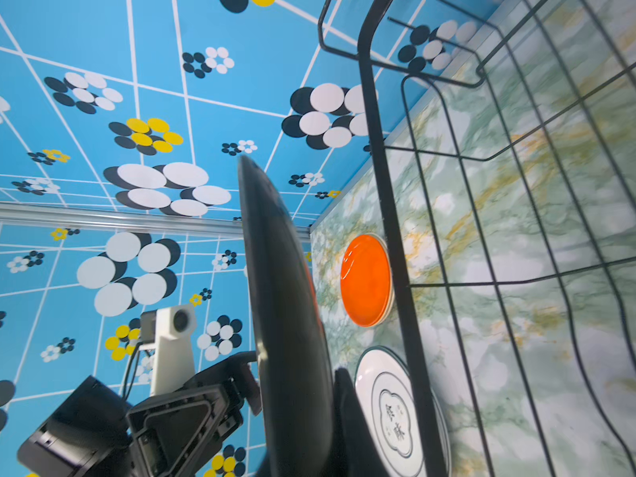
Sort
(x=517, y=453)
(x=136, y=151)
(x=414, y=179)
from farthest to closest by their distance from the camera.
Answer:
1. (x=136, y=151)
2. (x=414, y=179)
3. (x=517, y=453)

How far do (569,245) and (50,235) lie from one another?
38.10 inches

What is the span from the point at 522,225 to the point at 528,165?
5.5 cm

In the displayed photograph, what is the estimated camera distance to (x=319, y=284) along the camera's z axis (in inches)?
27.19

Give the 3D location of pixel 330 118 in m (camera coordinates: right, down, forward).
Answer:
(0.022, -0.199, 0.468)

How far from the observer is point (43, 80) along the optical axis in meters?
0.35

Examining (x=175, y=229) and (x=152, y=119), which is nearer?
(x=152, y=119)

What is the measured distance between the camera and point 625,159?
0.20 meters

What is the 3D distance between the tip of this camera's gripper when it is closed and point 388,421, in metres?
0.35

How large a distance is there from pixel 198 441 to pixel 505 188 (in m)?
0.35

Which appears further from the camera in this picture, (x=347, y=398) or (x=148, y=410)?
(x=148, y=410)

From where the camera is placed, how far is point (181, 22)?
0.31m

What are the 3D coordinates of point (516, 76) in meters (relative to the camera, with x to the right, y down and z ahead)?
(0.204, -0.156, 0.277)

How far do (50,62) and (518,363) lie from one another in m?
0.63

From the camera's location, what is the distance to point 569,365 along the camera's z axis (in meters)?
0.23

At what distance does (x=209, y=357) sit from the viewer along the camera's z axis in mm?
693

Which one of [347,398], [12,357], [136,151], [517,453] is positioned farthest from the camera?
[12,357]

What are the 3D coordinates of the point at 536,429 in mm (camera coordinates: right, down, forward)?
(193, 158, 244)

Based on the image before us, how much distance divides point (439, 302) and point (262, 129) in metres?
0.39

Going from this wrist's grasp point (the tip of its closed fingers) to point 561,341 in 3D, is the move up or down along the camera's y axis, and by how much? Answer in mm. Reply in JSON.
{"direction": "down", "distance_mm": 32}

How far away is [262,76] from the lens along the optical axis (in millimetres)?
385

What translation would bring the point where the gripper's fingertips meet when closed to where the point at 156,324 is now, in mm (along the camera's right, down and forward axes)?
(-164, 33, 175)

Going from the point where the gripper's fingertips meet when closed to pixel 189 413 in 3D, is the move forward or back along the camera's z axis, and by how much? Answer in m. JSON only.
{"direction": "forward", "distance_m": 0.112}

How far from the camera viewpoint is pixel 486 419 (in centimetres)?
28.4

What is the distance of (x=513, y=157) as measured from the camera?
0.902 feet

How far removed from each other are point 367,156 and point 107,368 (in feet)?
2.44

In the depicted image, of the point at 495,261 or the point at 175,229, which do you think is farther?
the point at 175,229
